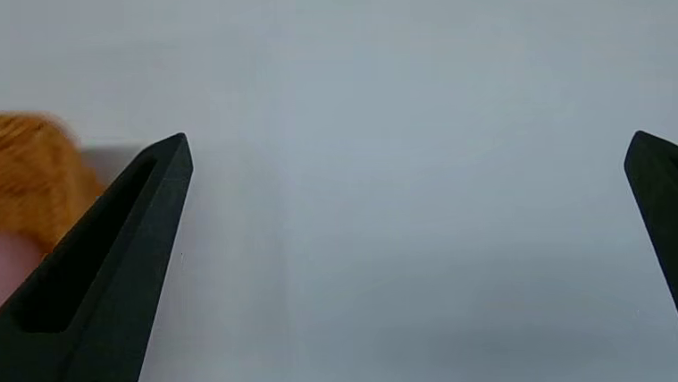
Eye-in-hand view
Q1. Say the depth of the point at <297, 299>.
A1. Approx. 35.9 centimeters.

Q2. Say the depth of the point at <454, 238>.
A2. Approx. 33.5 centimeters.

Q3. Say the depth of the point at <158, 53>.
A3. Approx. 38.9 centimeters.

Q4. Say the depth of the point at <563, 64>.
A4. Approx. 32.1 centimeters.

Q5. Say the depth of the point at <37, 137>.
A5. Approx. 31.8 centimeters.

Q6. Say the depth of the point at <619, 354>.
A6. Approx. 31.0 centimeters.

